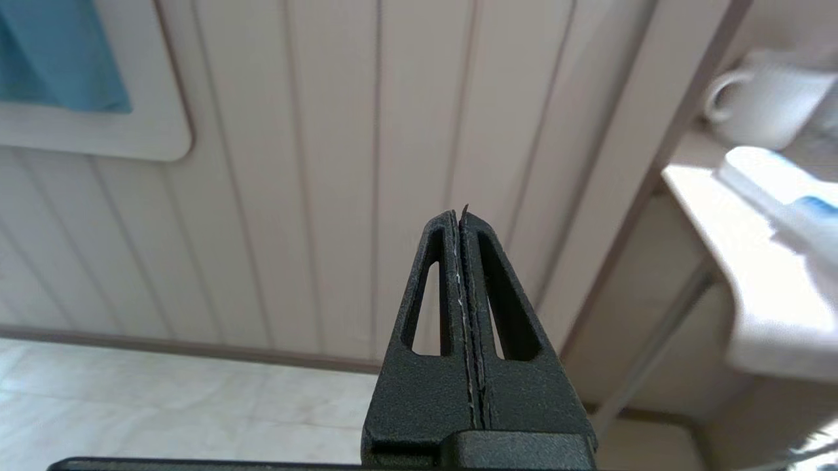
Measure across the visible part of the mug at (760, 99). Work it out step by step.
Real size ≈ 11.6 cm
Edges: (730, 142), (789, 60)
Size in pixels = √((789 − 730)² + (142 − 60)²) = 101 px
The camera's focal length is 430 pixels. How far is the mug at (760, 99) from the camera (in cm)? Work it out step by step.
Depth = focal length × real size ÷ size in pixels = 430 × 11.6 ÷ 101 = 49.4 cm
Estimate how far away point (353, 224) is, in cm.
75.3
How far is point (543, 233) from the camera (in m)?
0.74
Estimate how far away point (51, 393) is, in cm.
93.1
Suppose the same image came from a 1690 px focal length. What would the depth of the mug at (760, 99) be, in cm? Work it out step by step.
Depth = focal length × real size ÷ size in pixels = 1690 × 11.6 ÷ 101 = 194.1 cm
